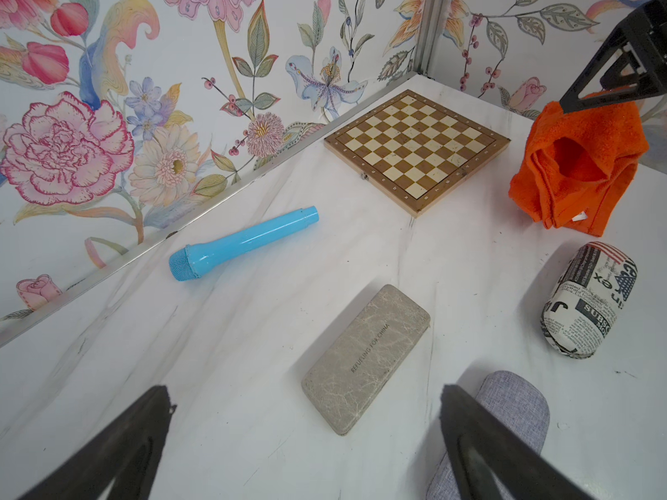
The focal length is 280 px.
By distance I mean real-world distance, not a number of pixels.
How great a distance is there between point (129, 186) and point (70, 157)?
8.0 centimetres

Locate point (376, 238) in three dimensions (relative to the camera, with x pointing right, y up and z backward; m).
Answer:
(0.063, 0.018, -0.445)

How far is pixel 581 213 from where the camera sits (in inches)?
16.16

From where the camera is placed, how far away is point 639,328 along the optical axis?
1.221ft

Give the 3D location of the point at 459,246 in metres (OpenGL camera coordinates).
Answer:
(0.182, 0.006, -0.435)

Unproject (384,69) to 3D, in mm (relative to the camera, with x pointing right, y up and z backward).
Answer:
(119, 410, -685)

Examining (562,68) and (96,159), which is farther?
(562,68)

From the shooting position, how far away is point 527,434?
285 mm

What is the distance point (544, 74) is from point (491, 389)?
1.954ft

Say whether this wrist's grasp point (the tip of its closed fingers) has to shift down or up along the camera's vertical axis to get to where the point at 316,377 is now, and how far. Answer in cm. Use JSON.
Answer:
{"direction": "down", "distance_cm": 8.2}

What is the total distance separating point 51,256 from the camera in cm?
38.5

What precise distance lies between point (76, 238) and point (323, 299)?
0.391 m

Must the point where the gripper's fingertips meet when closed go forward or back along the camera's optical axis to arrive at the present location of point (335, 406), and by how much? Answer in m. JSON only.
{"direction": "forward", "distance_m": 0.199}

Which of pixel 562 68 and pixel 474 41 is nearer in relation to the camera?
pixel 562 68

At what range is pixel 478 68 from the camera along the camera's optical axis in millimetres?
663

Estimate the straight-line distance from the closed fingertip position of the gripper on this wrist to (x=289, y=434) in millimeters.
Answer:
260

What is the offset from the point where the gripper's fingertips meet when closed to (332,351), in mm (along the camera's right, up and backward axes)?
(7, -59, -228)

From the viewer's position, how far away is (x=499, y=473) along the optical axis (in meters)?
0.070

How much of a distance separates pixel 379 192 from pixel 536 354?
0.969ft

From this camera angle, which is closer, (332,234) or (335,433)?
(335,433)

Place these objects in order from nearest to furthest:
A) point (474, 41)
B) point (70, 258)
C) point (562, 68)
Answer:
point (70, 258) → point (562, 68) → point (474, 41)

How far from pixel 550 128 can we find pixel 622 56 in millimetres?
86

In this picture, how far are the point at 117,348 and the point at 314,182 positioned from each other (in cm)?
38.7

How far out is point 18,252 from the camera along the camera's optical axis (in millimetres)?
353

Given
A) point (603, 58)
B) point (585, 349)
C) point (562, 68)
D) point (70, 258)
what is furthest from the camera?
point (562, 68)

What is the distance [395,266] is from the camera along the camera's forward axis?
0.419 meters

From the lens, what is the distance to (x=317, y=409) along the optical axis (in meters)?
0.323
